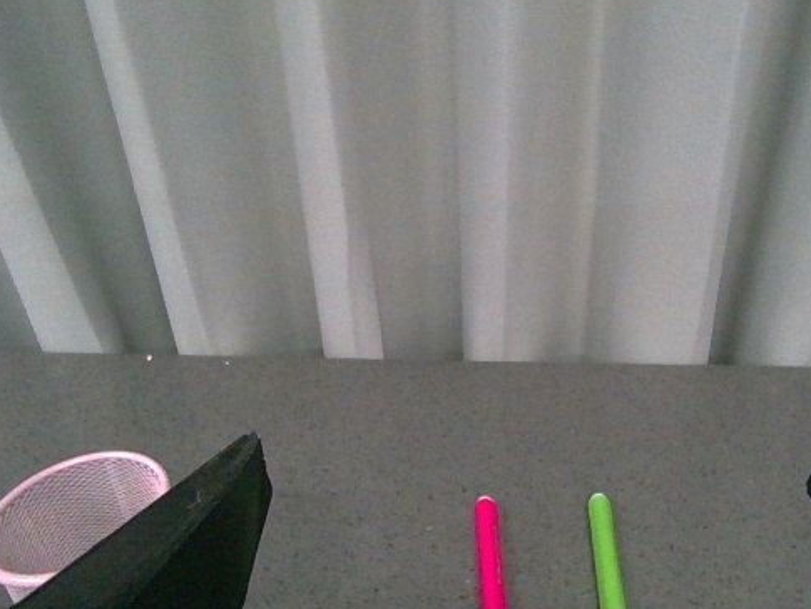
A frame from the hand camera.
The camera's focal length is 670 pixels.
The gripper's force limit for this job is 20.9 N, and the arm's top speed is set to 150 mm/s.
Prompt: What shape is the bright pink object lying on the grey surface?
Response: It is long, thin and straight, with a rounded end.

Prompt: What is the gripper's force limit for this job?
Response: The gripper's force limit is 20.9 N.

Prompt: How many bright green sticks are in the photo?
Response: One

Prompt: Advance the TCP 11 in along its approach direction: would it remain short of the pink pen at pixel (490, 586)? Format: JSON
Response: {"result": false}

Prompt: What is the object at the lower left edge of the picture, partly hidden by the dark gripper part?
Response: A pink mesh cup

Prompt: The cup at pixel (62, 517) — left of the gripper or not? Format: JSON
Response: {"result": true}

